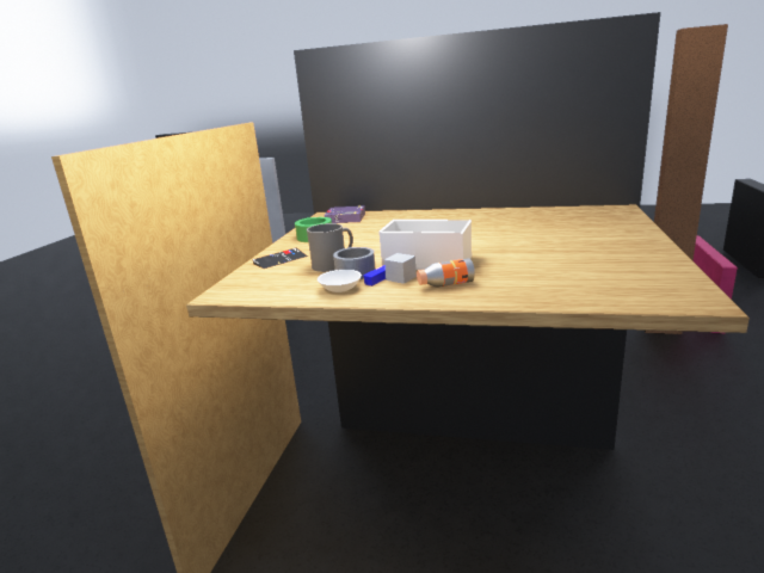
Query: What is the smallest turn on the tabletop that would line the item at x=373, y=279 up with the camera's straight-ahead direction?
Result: 40 degrees
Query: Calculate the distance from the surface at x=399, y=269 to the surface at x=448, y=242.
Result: 12.7 centimetres
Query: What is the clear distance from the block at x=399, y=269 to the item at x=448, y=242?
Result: 2.9 centimetres
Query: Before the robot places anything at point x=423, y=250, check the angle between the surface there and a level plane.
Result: 90 degrees
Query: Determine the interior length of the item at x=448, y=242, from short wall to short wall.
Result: 18.2 centimetres
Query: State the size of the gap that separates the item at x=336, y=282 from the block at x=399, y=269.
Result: 5.6 centimetres
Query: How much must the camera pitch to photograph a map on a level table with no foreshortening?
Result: 69 degrees
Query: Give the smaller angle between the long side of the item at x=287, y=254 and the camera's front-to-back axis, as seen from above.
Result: 53 degrees
